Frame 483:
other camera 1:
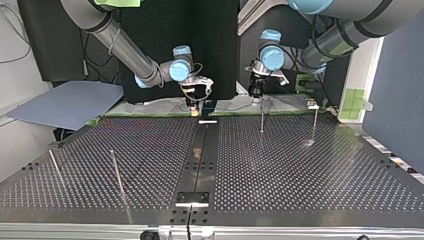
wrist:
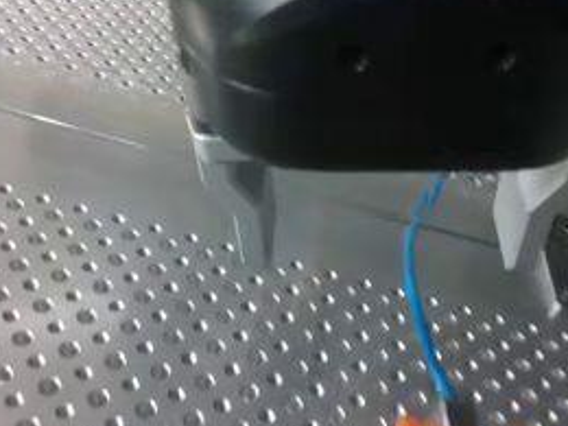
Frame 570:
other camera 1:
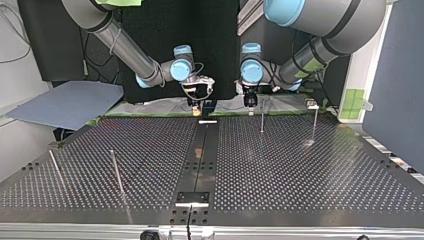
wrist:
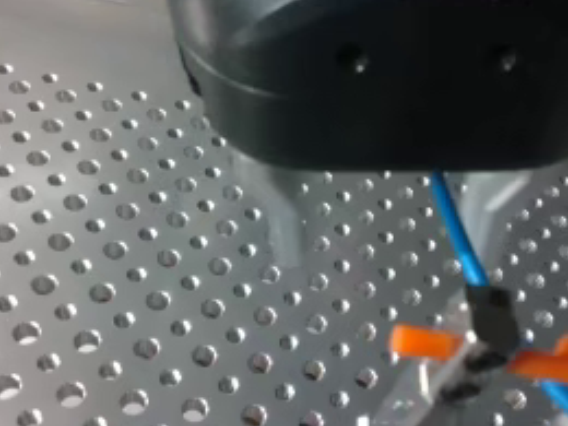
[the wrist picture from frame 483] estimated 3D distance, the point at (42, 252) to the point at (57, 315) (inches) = 1.7
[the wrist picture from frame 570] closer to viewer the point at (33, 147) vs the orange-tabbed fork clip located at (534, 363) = orange-tabbed fork clip located at (534, 363)
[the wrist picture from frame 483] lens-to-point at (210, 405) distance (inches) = 11.5
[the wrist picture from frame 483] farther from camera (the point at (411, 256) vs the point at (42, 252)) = point at (411, 256)
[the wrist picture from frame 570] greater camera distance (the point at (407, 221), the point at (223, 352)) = point at (407, 221)
